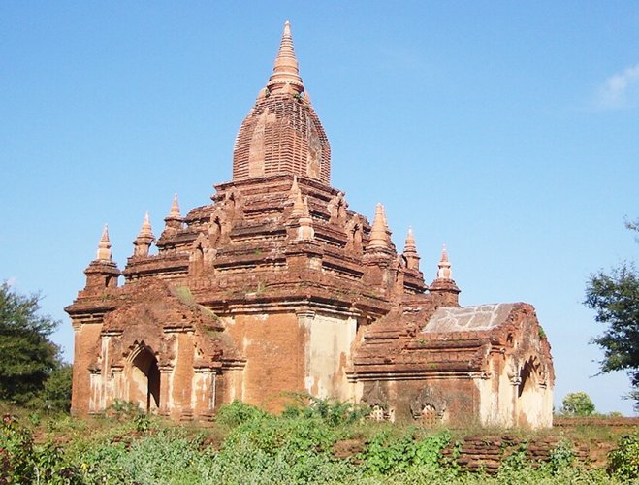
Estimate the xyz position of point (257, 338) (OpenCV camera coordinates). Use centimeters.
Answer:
(-169, 260, 2608)

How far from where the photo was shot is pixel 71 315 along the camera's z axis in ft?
99.6

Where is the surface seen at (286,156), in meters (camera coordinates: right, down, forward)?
(-1.06, -2.76, 30.80)

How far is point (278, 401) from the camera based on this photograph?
83.1 ft

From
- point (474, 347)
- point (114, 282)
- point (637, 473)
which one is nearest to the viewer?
point (637, 473)

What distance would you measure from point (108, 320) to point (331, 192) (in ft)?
27.4

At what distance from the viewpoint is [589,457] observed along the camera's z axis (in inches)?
673

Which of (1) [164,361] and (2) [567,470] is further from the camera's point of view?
(1) [164,361]

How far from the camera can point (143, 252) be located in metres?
31.2

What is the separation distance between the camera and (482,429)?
1853 cm

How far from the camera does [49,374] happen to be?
127 feet

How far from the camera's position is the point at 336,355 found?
2638cm

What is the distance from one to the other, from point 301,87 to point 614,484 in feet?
66.8

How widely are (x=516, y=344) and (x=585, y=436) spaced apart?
7974 millimetres

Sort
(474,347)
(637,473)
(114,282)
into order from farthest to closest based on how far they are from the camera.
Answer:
(114,282) → (474,347) → (637,473)

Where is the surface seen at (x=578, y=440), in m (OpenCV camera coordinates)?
(4.67, 3.57, 17.28)

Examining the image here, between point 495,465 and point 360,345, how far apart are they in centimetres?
1032

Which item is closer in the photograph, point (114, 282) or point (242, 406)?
point (242, 406)

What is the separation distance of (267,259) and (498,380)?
284 inches

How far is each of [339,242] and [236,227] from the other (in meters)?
3.22

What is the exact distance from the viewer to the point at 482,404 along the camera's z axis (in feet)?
79.3

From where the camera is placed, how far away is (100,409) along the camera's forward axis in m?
27.5

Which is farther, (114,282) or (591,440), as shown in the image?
(114,282)
